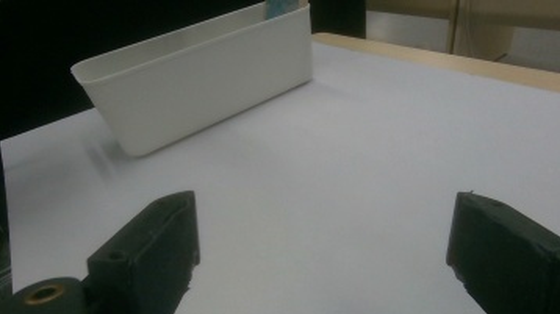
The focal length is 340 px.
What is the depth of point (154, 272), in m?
0.070
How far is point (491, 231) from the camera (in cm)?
8.2
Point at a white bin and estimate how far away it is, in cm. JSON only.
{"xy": [171, 83], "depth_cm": 35.5}
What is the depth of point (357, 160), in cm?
31.4
